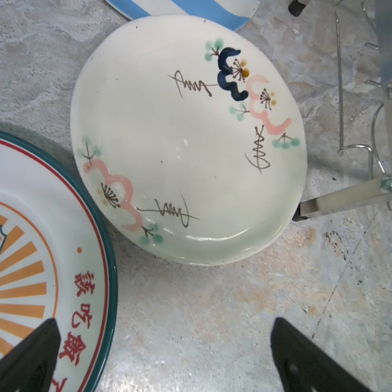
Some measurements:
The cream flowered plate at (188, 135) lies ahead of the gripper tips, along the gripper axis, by 13 centimeters.
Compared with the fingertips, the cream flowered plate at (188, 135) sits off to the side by 2 centimeters to the right.
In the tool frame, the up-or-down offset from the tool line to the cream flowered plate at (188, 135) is 5 centimeters up.
